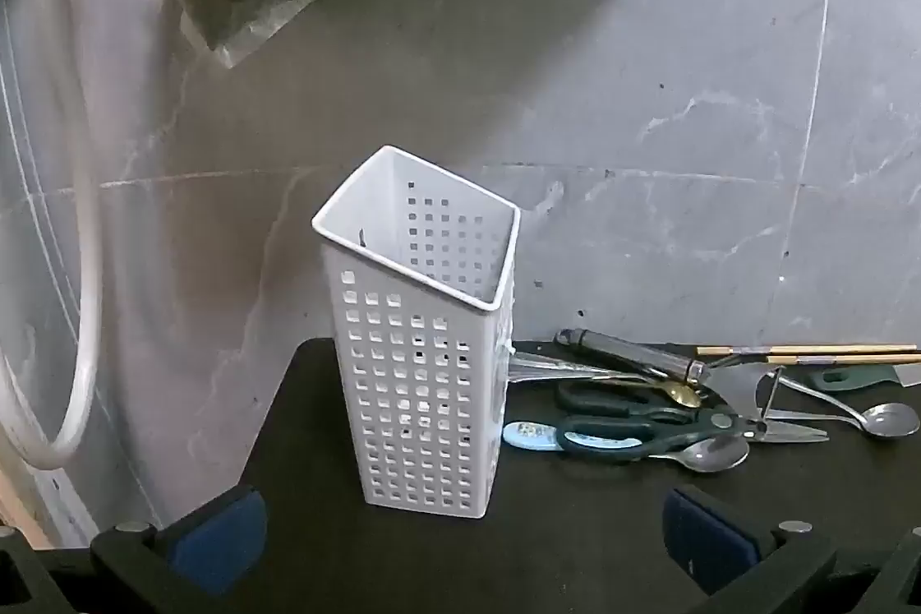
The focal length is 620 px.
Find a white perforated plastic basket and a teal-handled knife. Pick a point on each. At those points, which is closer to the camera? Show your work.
White perforated plastic basket: at (417, 249), depth ≈ 35.7 cm
Teal-handled knife: at (837, 379), depth ≈ 41.2 cm
Compare the depths: 35.7 < 41.2
Closer to the camera: white perforated plastic basket
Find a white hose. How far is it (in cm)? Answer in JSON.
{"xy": [43, 453], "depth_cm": 31.1}
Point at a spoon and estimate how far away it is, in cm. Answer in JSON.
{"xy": [888, 420], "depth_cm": 36.9}
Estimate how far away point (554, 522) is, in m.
0.322
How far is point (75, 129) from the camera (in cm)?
33.8
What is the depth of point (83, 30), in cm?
33.2
